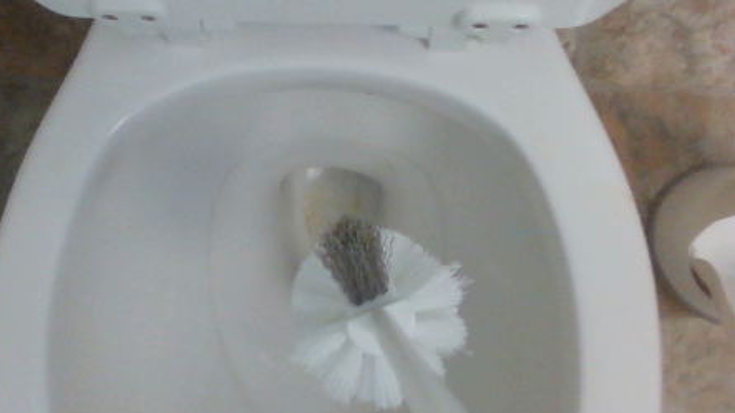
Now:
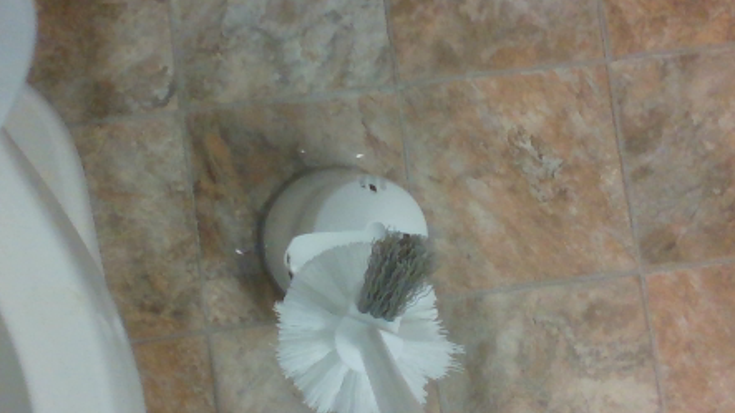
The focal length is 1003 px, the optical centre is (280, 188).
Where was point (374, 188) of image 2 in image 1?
out of view
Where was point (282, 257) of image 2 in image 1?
[684, 247]
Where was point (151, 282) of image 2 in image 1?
hidden
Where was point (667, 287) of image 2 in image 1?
out of view
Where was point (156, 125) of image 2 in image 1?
hidden
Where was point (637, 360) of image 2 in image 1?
out of view
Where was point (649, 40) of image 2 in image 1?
out of view
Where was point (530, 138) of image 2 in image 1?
out of view
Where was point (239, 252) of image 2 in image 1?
hidden
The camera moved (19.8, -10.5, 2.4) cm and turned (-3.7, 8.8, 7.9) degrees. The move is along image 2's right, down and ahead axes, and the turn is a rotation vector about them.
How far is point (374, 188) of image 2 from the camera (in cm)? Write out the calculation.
Match in image 1: out of view, so can't triangulate
Depth by eye: about 74.3 cm
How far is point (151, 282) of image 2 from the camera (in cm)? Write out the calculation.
Match in image 1: hidden, so can't triangulate
Depth by eye: about 88.9 cm
